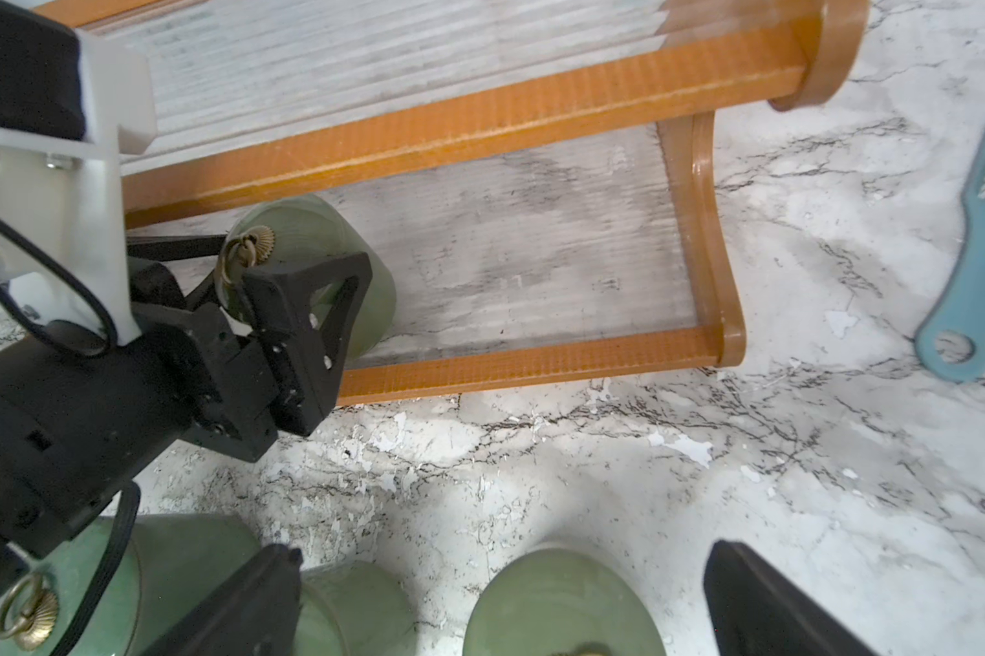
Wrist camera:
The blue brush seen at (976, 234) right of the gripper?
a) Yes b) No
a

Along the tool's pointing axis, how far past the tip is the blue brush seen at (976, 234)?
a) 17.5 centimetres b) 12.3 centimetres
a

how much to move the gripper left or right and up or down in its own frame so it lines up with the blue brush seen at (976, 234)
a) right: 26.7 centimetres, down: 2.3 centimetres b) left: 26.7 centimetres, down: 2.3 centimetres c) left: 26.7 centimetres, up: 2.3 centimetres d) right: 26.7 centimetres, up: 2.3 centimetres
d

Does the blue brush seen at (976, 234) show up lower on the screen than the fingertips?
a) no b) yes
a

